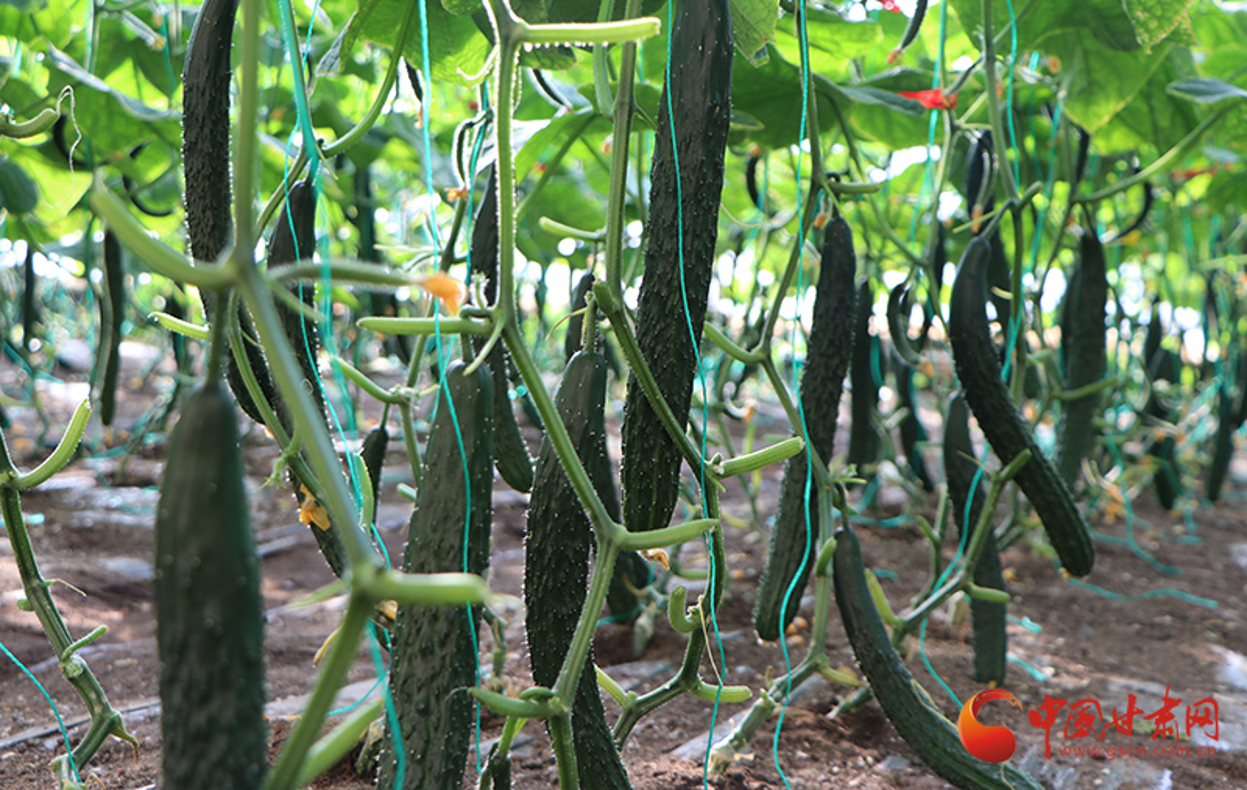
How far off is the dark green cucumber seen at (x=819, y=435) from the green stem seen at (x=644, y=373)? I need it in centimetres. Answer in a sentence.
The segment joining the green stem seen at (x=644, y=373) and the dark green cucumber seen at (x=819, y=435) has a length of 29.6 cm.
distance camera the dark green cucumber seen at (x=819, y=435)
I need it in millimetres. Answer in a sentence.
The dark green cucumber seen at (x=819, y=435) lies at roughly 956 mm from the camera.
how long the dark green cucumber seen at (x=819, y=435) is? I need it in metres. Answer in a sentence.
The true length of the dark green cucumber seen at (x=819, y=435), not its pixel size, is 0.303 m.
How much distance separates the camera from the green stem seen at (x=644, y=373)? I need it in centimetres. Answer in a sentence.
Along the camera's viewing axis, the green stem seen at (x=644, y=373) is 69.3 cm out.
